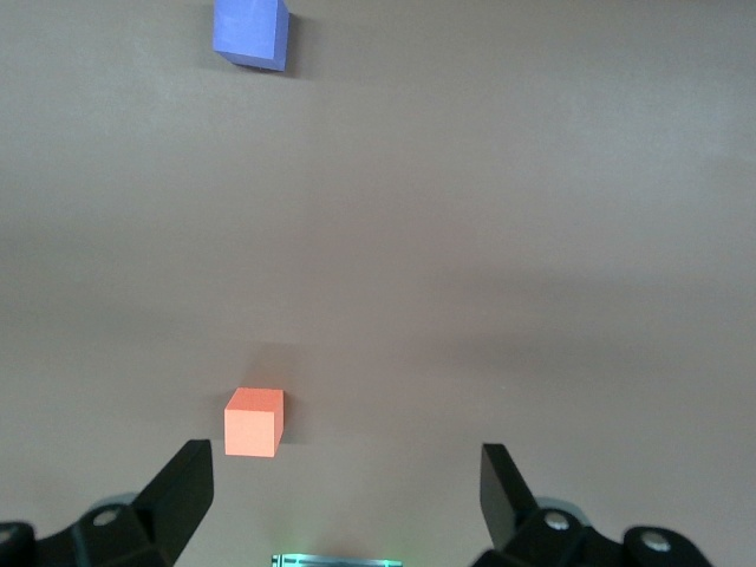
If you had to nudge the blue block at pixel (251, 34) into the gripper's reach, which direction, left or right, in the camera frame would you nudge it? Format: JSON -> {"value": "right"}
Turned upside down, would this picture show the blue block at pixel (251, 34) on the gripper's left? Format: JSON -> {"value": "no"}
